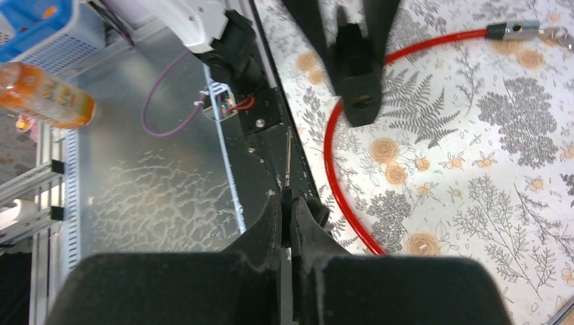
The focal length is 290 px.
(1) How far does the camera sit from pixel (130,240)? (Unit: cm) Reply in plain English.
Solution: It's about 52.6 cm away.
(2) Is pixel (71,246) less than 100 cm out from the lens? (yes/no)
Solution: yes
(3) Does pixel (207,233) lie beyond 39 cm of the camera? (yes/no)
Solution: yes
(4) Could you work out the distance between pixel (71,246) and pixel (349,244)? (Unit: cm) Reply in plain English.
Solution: ~53.5 cm
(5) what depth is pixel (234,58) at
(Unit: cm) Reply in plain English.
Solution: 42.0 cm or so.
